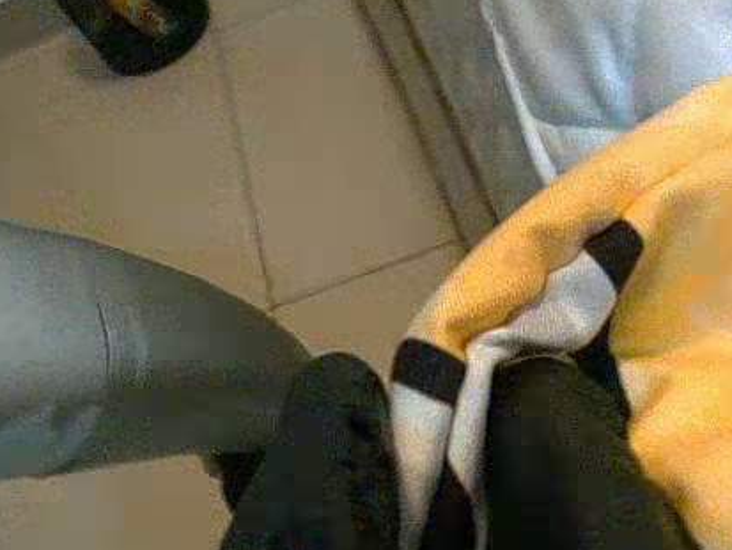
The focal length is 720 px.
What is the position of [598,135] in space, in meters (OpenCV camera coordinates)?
(0.079, -0.047, 0.249)

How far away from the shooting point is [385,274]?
2.842 ft

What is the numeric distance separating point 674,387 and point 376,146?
886mm

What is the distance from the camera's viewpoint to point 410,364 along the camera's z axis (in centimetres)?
8.2

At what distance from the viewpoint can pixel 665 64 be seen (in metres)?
0.215

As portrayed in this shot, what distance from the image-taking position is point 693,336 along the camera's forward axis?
8.9 cm

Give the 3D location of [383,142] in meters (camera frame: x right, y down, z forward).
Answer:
(0.022, -0.169, 0.949)

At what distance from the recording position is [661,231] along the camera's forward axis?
8.7 centimetres

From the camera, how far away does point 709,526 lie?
0.222ft

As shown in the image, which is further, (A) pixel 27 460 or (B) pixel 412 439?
(A) pixel 27 460

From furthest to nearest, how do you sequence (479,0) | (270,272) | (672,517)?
1. (270,272)
2. (479,0)
3. (672,517)

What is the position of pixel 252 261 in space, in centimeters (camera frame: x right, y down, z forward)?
(-14.5, -1.6, 92.2)

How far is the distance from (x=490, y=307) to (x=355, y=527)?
3.2cm

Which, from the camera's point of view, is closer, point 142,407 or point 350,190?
point 142,407

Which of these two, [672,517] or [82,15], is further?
[82,15]

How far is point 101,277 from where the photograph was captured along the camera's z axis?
0.289m

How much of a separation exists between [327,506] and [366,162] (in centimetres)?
89.3

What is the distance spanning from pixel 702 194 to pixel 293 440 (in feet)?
0.185

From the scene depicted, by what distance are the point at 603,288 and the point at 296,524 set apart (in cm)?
4.6

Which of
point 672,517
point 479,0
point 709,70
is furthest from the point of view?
point 479,0

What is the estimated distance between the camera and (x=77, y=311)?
0.268 metres

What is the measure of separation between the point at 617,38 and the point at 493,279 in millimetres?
179

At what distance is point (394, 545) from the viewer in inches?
2.75
